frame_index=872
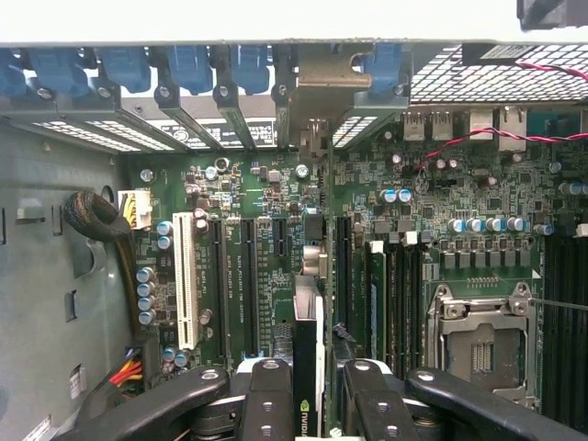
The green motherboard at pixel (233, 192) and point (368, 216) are nine centimetres apart.
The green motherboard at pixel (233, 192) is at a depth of twenty-four centimetres.
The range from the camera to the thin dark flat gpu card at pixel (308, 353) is twelve centimetres.
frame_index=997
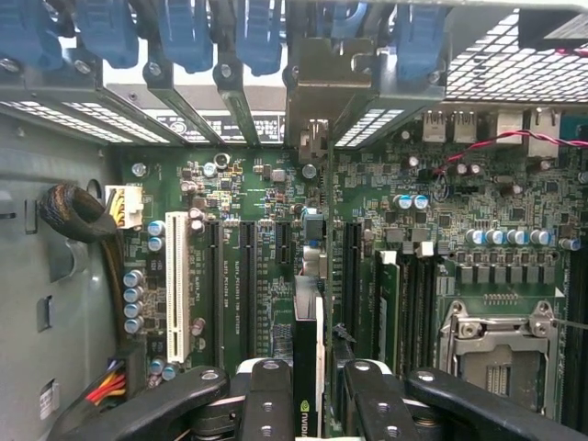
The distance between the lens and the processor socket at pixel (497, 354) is twenty-two centimetres.
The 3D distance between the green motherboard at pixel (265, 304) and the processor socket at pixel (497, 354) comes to fifteen centimetres.
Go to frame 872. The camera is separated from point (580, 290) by twenty-four centimetres.
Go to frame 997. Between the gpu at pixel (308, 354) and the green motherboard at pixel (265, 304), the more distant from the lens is the green motherboard.
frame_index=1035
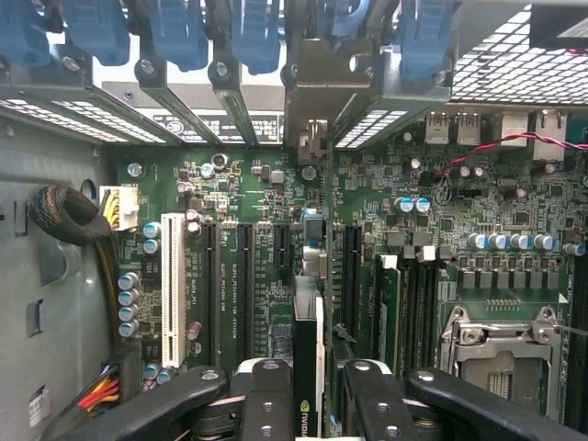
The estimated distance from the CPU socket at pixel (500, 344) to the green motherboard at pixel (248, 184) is eighteen centimetres.
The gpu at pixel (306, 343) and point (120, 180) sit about fifteen centimetres from each other.
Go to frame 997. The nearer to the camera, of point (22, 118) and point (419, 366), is point (22, 118).
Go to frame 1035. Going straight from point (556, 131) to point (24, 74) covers twenty-three centimetres.
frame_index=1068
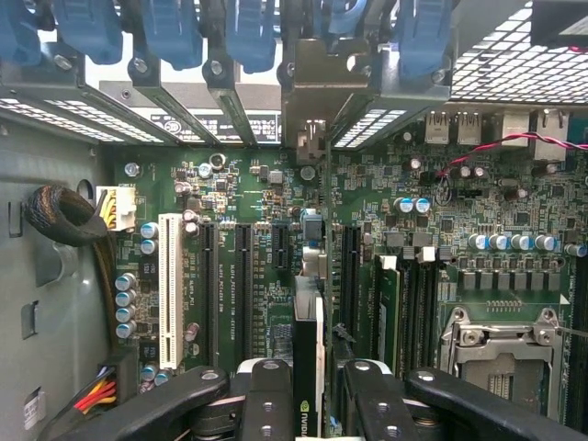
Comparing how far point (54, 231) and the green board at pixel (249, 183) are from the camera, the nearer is point (54, 231).
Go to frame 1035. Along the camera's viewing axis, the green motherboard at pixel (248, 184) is twenty-one centimetres out.
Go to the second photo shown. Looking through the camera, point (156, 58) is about ten centimetres away.
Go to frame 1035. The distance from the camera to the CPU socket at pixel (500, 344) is twenty-two centimetres.
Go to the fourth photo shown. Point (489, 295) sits twenty-two centimetres from the camera.
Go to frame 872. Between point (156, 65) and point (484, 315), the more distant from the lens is point (484, 315).
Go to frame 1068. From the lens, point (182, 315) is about twenty-one centimetres away.
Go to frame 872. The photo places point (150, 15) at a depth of eight centimetres.
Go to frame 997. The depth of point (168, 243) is twenty centimetres.
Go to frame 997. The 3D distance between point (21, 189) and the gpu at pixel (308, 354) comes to thirteen centimetres.
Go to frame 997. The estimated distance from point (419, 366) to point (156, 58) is twenty-two centimetres.
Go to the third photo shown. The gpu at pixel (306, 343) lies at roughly thirteen centimetres from the camera.
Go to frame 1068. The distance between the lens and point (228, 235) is twenty-one centimetres.
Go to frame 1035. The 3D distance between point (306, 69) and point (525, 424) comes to ten centimetres.
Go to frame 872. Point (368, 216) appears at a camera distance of twenty-four centimetres.
